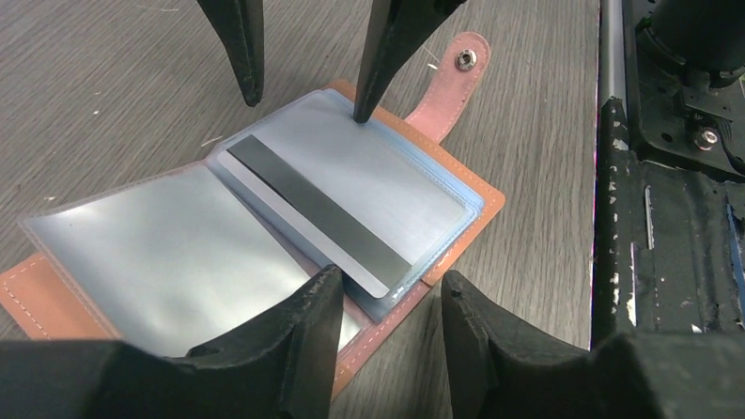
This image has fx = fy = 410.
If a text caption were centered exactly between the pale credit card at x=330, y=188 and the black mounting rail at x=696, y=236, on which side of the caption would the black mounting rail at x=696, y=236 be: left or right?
Right
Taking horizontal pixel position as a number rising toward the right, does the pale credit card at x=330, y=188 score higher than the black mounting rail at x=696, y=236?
No
